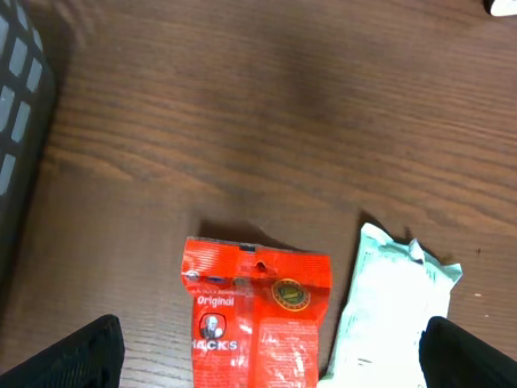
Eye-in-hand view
Input: Is the arm lined up on the packet seen at (257,287), give or take 4.9 cm?
A) No
B) Yes
Output: A
Input: What advance is still needed to bring the fingertips level with the packet seen at (257,287)?
A) 25.5 cm
B) 13.9 cm
Output: B
